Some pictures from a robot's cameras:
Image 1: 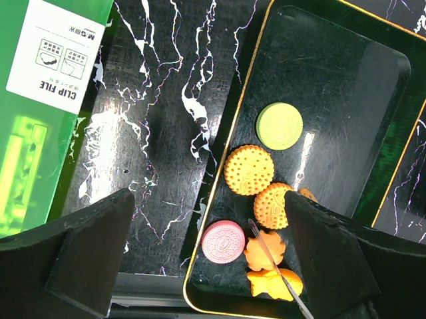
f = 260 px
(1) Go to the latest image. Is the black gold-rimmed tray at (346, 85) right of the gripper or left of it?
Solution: Right.
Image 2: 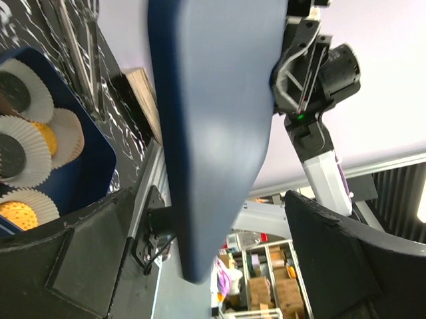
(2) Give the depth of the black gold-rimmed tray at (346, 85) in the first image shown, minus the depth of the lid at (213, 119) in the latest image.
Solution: 0.136 m.
